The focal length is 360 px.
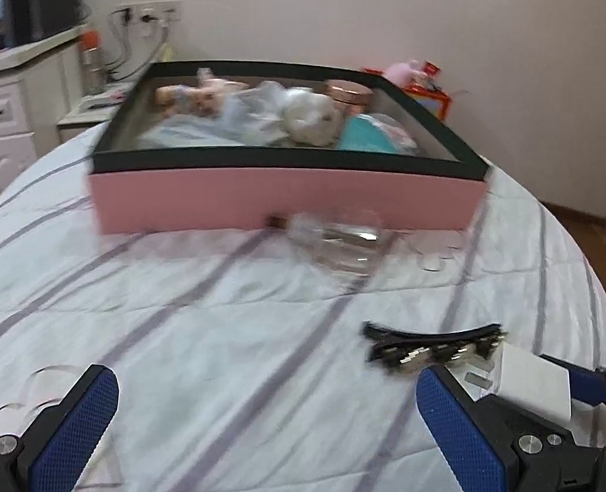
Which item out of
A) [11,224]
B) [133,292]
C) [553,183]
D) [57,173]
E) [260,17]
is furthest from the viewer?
[553,183]

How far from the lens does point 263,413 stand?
0.144 metres

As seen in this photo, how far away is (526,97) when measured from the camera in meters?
1.451

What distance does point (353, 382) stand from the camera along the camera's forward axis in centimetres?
16.3

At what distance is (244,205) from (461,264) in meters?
0.159

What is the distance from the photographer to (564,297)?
9.21 inches

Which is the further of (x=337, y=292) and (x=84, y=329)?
(x=337, y=292)

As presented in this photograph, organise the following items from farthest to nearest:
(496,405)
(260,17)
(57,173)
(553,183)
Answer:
(553,183) → (260,17) → (57,173) → (496,405)

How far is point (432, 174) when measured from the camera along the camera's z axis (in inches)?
9.39

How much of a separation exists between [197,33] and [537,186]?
1969 millimetres

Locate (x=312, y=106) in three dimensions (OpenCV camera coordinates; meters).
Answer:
(0.010, -0.126, 0.310)

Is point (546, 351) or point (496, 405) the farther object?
point (546, 351)

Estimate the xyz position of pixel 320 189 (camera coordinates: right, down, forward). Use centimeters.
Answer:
(1.1, -3.6, 22.8)

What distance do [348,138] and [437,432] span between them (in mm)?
235

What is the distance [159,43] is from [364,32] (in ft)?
2.654

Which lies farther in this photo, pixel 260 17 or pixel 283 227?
pixel 260 17

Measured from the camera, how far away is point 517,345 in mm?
193

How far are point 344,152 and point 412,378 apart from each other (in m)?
0.137

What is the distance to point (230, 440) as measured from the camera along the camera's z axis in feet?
0.429

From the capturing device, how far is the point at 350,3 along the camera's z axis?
1.169 m

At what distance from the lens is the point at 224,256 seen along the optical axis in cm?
21.4

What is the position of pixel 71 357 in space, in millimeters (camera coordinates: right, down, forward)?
(-110, 54, 141)

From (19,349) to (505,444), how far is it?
20.4cm
